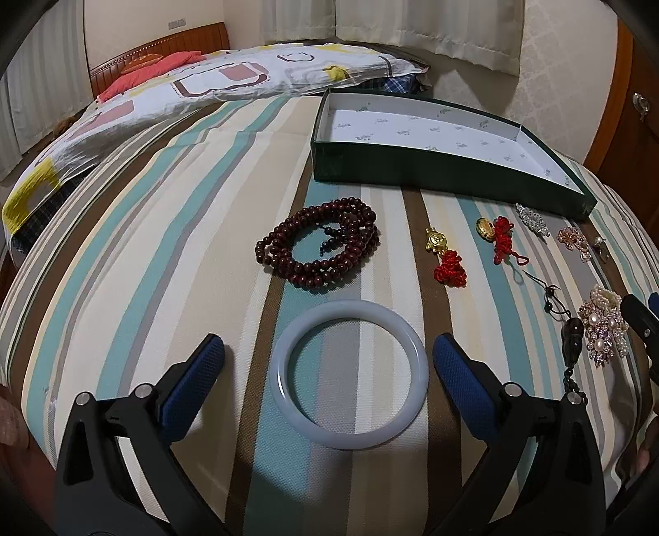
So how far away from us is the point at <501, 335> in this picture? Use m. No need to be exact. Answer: Looks like 0.11 m.
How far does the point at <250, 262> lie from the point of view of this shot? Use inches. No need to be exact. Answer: Its depth is about 6 in.
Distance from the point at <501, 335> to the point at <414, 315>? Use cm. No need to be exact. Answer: The distance is about 6 cm.
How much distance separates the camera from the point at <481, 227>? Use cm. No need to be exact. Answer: 16 cm.
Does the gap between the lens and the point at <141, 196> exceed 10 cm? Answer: Yes
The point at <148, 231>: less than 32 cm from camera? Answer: Yes
